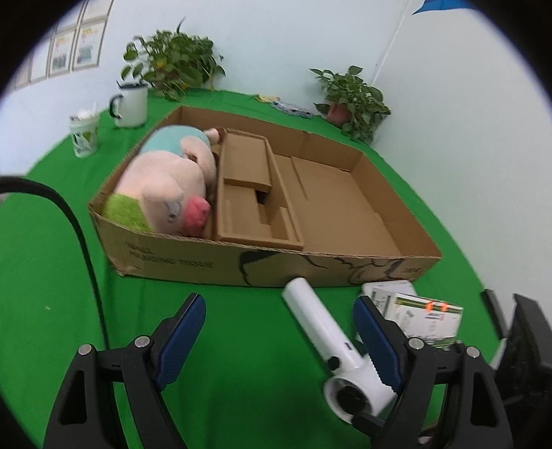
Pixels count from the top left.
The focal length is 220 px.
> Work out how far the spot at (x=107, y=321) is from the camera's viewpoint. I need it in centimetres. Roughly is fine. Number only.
14
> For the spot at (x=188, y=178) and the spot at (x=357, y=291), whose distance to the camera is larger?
spot at (x=357, y=291)
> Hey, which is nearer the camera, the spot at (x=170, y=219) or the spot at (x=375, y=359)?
spot at (x=375, y=359)
